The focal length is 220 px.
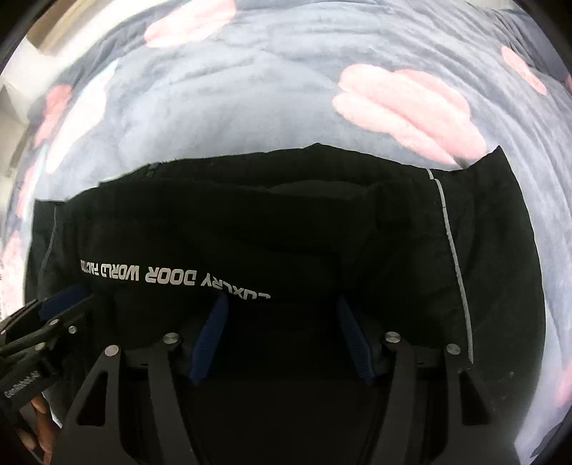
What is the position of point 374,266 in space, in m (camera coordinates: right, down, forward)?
(0.049, 0.014, 0.115)

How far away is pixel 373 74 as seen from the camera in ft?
0.53

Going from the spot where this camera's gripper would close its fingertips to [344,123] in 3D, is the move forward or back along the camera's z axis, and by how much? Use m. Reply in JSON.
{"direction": "forward", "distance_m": 0.026}

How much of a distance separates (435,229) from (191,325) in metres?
0.14

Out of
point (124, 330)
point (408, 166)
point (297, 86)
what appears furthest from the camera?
point (297, 86)

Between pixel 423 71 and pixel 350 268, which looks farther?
pixel 423 71

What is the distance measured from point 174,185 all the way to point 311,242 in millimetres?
79

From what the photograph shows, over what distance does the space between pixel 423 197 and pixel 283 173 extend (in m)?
0.09

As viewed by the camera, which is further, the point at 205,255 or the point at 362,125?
the point at 362,125

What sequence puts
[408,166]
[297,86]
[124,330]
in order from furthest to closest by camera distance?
1. [297,86]
2. [408,166]
3. [124,330]

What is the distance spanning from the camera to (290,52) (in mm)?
183

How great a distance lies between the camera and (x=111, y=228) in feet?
0.35

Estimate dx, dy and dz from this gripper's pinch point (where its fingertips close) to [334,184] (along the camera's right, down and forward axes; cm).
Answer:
(2.9, -7.0, 0.1)

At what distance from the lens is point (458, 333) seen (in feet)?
0.31

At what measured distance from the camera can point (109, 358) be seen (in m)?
0.05

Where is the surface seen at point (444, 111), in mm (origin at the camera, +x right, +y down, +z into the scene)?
(152, -123, 144)

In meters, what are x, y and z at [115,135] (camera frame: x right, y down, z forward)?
(-0.218, -0.135, 0.201)

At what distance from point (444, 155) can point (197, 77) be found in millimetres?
269

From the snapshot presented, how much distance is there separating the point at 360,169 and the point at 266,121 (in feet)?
0.28

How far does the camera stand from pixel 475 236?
0.11 meters

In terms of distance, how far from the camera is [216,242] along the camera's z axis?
11.3 centimetres

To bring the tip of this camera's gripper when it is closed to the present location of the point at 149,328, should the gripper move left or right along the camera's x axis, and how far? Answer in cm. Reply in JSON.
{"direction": "left", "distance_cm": 7.7}

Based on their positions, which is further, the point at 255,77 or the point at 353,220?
the point at 255,77

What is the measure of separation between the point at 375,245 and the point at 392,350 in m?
0.06

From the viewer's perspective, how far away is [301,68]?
175 millimetres

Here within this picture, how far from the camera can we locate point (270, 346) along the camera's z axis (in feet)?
0.35

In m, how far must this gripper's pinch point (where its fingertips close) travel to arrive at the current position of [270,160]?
0.09
